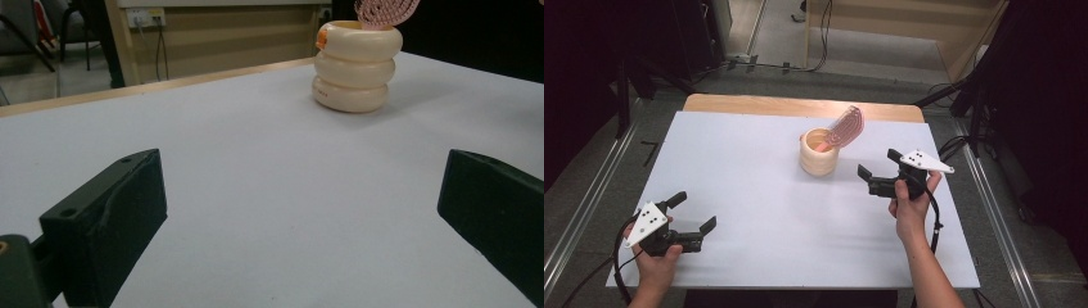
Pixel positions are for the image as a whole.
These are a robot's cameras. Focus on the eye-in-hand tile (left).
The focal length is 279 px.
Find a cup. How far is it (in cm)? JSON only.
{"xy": [355, 67], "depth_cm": 32.5}
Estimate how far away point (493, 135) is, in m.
0.319
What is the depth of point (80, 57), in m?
3.114
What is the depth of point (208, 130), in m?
0.307
